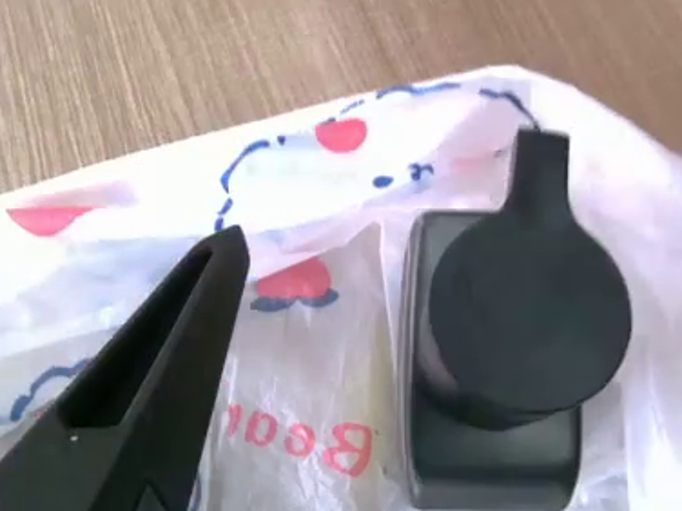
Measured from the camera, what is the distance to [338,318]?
8.06 inches

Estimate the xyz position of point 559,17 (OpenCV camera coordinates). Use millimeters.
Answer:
(95, -105, 250)

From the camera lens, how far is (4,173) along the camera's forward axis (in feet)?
0.803

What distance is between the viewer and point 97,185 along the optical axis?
16.7cm

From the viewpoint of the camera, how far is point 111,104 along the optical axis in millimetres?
251

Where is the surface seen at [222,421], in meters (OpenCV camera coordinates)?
(-0.038, 0.054, 0.198)

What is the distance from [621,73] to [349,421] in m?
0.181

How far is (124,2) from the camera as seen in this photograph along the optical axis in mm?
267

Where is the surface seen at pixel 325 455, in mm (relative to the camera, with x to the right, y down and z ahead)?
(-5, 65, 192)

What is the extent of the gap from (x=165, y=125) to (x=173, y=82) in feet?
0.065

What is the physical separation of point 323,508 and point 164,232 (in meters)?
0.097

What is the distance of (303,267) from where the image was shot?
21.2cm

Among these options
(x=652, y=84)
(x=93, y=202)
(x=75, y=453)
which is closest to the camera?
(x=75, y=453)

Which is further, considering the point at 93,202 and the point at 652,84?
the point at 652,84

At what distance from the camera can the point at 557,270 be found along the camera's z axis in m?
0.077

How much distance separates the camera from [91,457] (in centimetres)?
7.4

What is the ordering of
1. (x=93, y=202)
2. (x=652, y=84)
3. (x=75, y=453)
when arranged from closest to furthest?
(x=75, y=453)
(x=93, y=202)
(x=652, y=84)

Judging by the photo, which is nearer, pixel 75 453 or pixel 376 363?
pixel 75 453

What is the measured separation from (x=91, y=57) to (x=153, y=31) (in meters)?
0.026

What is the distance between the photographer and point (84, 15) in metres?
0.266

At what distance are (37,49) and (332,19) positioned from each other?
4.73 inches

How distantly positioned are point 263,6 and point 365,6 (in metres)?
0.043

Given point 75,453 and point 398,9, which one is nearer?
point 75,453
